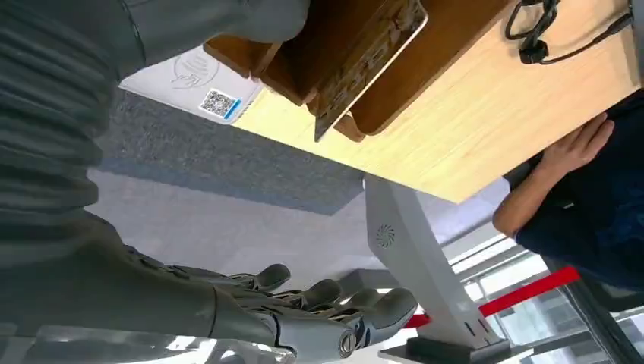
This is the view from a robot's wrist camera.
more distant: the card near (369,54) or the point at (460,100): The point at (460,100).
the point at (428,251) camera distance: 122.4 centimetres.
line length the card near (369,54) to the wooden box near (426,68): 3.3 centimetres.
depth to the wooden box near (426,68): 13.7 centimetres.
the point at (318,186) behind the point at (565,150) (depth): 125.1 centimetres.
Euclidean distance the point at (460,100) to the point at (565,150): 38.2 centimetres.
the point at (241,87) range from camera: 24.6 centimetres.
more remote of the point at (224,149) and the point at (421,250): The point at (224,149).
